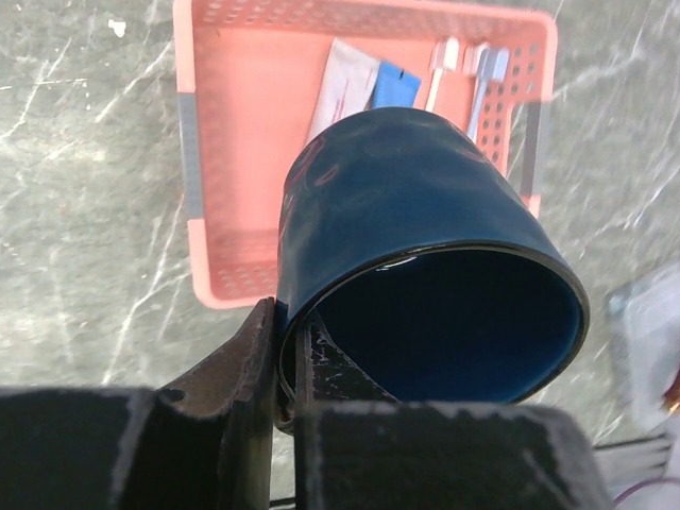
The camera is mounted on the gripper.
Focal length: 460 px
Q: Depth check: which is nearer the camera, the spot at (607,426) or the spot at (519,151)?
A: spot at (519,151)
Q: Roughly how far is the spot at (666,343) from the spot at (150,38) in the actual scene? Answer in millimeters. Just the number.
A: 682
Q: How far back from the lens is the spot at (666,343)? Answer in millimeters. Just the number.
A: 609
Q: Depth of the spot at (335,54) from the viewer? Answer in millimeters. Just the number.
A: 381
